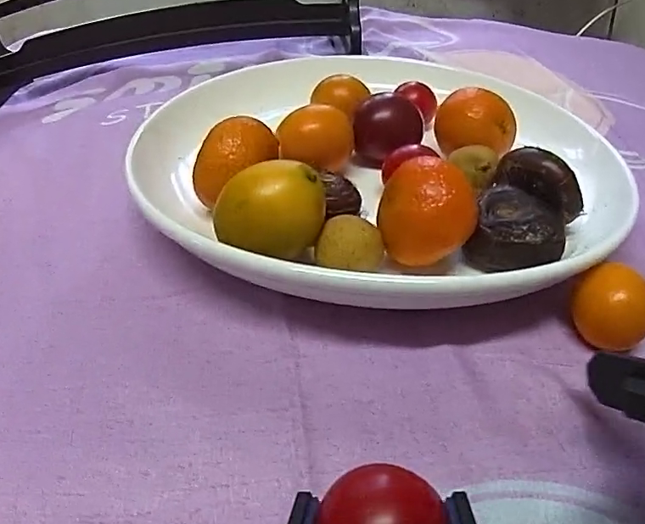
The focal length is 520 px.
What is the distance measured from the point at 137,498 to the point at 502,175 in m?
0.20

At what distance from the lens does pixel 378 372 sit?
178 millimetres

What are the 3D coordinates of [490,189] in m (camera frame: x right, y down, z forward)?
(0.072, -0.034, 0.220)

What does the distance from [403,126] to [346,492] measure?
205 mm

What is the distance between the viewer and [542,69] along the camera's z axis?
16.20 inches

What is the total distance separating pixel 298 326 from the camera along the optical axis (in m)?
0.20

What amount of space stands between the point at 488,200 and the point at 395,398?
0.316ft

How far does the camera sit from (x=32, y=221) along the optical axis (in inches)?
10.24

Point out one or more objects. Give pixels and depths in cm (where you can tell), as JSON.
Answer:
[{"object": "purple tablecloth", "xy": [116, 108], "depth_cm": 36.2}, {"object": "white oval plate", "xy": [184, 222]}]

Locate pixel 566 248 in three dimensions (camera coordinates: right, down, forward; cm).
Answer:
(11.0, -1.0, 22.0)

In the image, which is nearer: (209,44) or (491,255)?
(491,255)

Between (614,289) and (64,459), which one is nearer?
(64,459)

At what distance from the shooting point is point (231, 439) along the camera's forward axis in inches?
6.21

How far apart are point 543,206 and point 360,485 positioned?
0.15 m

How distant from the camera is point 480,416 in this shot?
0.16 metres

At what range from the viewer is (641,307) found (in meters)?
0.17

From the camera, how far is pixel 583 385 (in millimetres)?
173

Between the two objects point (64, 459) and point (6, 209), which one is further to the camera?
point (6, 209)
